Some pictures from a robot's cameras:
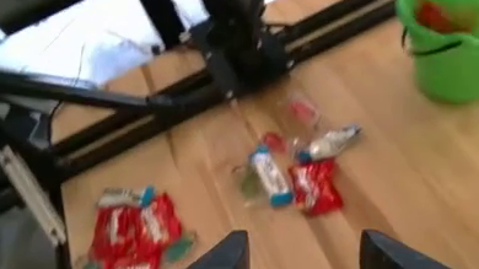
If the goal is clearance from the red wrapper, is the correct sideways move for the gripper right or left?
left
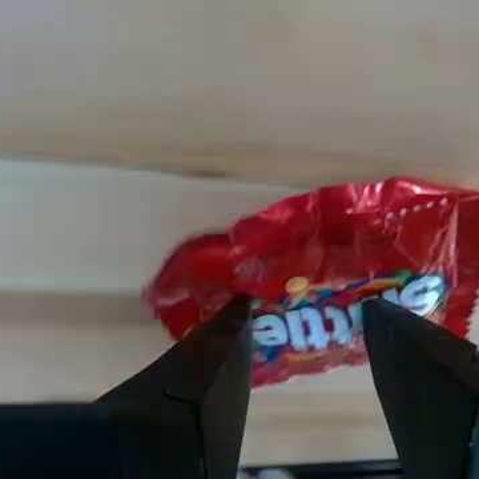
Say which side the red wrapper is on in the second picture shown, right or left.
right
